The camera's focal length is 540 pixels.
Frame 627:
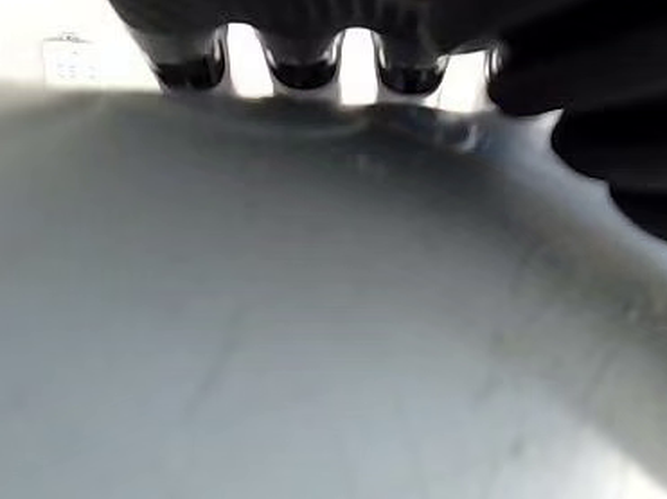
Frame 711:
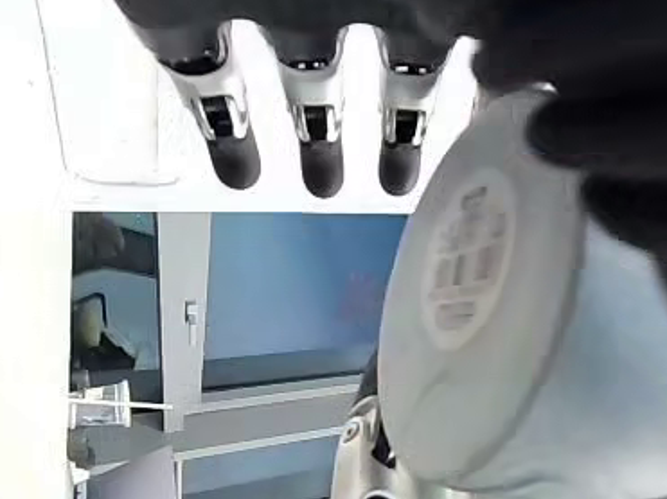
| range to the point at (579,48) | 0.058 m |
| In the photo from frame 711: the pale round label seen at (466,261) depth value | 0.124 m |
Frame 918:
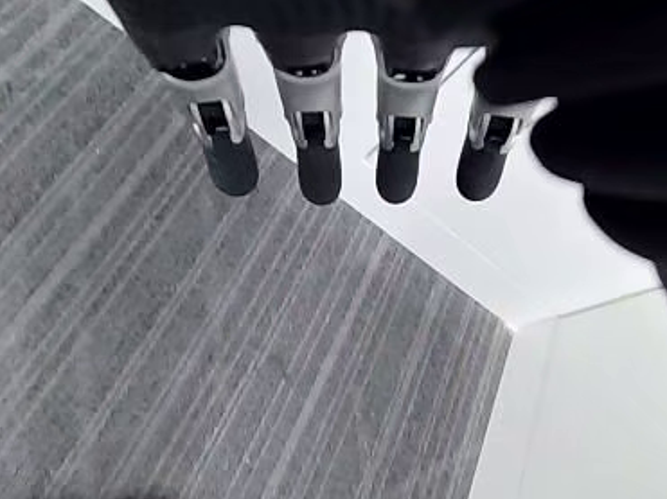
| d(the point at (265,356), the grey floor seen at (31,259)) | 0.262 m |
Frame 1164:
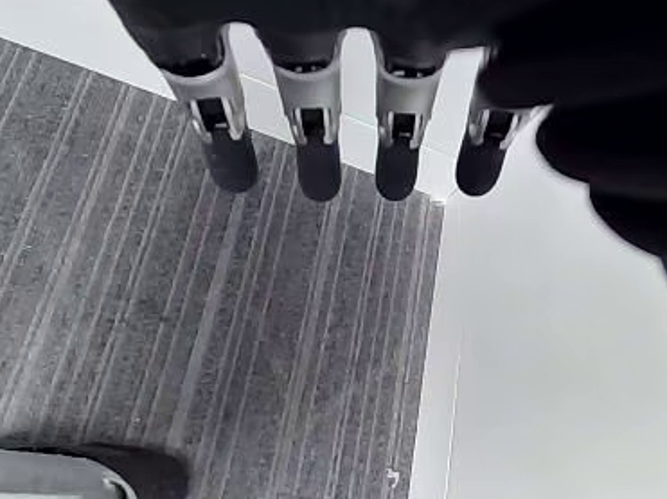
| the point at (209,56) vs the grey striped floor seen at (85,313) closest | The point at (209,56) |
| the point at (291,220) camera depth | 0.699 m |
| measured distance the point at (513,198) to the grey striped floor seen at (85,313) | 0.470 m |
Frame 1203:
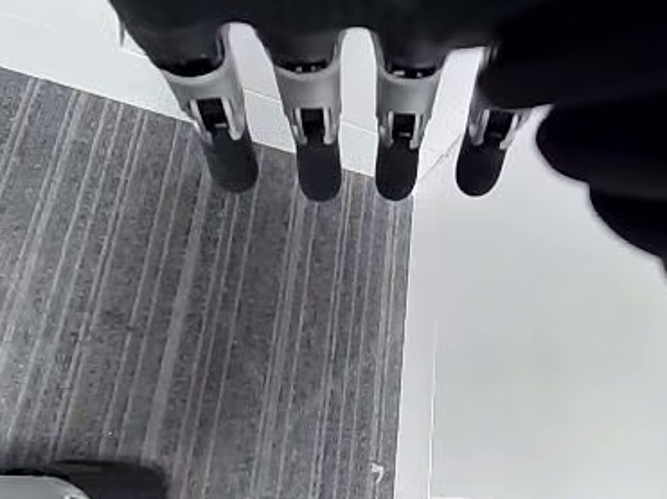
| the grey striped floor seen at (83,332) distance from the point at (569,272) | 0.480 m |
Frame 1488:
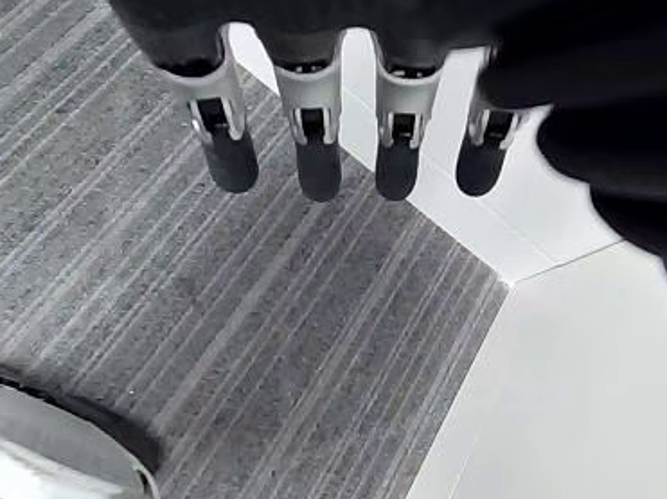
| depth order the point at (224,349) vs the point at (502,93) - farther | The point at (224,349) |
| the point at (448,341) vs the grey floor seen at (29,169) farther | The point at (448,341) |
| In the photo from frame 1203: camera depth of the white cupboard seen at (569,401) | 0.369 m |
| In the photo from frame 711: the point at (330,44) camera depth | 0.125 m |
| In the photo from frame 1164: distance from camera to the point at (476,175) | 0.157 m |
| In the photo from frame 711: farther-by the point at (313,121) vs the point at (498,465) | 0.076 m |
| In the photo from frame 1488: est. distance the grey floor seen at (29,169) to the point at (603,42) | 0.614 m |
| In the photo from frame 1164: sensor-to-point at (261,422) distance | 0.610 m |
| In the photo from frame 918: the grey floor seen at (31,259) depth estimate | 0.597 m |
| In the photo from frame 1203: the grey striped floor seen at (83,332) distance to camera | 0.594 m |
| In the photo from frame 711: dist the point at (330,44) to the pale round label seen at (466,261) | 0.058 m |
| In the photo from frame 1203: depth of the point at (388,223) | 0.744 m |
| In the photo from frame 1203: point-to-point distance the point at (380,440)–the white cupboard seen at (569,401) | 0.316 m |
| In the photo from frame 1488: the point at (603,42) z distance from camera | 0.062 m |
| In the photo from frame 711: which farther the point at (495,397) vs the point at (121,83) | The point at (121,83) |
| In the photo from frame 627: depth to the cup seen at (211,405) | 0.054 m |
